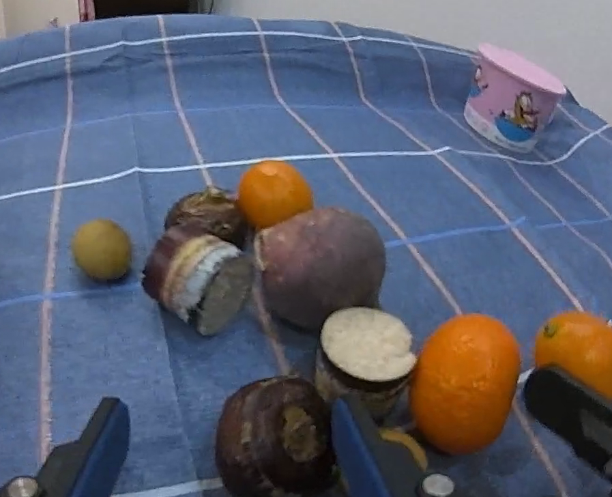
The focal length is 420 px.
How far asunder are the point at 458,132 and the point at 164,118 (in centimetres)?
26.7

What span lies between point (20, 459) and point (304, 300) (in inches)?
4.42

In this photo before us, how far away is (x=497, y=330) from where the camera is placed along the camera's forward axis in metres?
0.130

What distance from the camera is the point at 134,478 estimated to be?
0.105m

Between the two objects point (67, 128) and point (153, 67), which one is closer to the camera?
point (67, 128)

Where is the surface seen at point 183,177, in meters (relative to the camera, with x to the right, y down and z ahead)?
(-0.071, -0.043, 0.237)

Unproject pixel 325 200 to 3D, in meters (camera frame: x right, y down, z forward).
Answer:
(0.011, -0.028, 0.240)

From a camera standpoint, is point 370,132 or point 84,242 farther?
point 370,132

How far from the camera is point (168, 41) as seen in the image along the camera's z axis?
33.1 centimetres

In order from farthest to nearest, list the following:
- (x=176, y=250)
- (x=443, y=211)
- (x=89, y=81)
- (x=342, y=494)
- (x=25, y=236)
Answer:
(x=89, y=81) > (x=443, y=211) > (x=25, y=236) > (x=176, y=250) > (x=342, y=494)

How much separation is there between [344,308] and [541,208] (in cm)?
24.5

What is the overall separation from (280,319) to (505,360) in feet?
0.294

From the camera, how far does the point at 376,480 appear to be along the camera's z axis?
75mm

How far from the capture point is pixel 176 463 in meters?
0.113

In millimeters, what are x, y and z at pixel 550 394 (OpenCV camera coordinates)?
(75, 39, 103)

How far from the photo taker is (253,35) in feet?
1.174

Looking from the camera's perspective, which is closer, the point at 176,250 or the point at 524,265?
the point at 176,250

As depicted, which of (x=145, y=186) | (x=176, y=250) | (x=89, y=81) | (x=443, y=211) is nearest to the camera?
(x=176, y=250)

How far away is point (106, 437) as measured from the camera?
82 millimetres

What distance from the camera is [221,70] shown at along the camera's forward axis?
0.346 m

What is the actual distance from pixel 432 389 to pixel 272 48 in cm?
34.0

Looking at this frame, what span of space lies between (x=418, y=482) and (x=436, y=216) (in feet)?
0.636

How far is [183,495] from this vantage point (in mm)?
105
